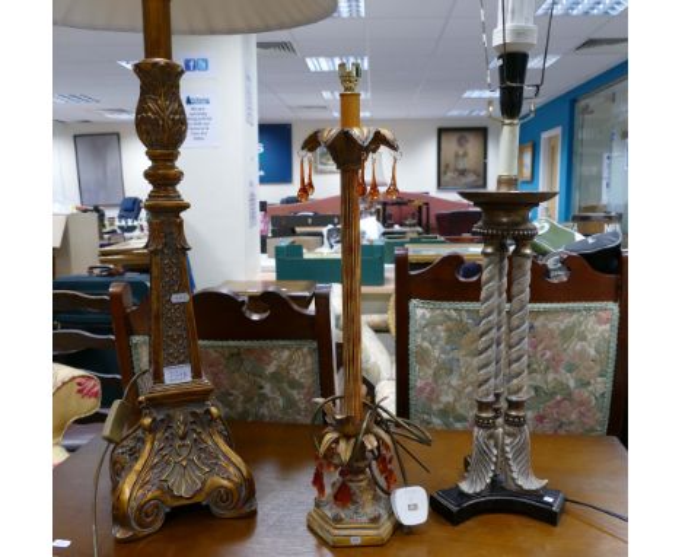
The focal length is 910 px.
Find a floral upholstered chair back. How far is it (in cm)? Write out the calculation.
Pixel: (248, 352)
Opposite edges: (114, 322), (332, 366)
Span in the image = √((332 - 114)² + (366 - 322)²) = 222 px
True span ≈ 41.4 cm
Depth = focal length × true span / span in the image = 910 × 41.4 / 222 = 169.7 cm
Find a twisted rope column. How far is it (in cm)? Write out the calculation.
Pixel: (518, 375)
Opposite edges: (518, 489), (520, 238)
Span in the image = √((520 - 518)² + (489 - 238)²) = 251 px
True span ≈ 37.0 cm
Depth = focal length × true span / span in the image = 910 × 37.0 / 251 = 134.1 cm
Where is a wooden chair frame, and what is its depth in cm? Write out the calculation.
Pixel: (541, 293)
Opposite edges: (395, 296), (625, 325)
Span in the image = √((625 - 395)² + (325 - 296)²) = 232 px
True span ≈ 43.2 cm
Depth = focal length × true span / span in the image = 910 × 43.2 / 232 = 169.4 cm
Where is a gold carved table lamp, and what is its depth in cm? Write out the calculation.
Pixel: (354, 417)
Opposite edges: (350, 67), (359, 544)
Span in the image = √((359 - 350)² + (544 - 67)²) = 477 px
True span ≈ 67.9 cm
Depth = focal length × true span / span in the image = 910 × 67.9 / 477 = 129.5 cm
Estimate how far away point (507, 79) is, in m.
1.318
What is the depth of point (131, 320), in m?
1.684
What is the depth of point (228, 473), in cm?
135.5
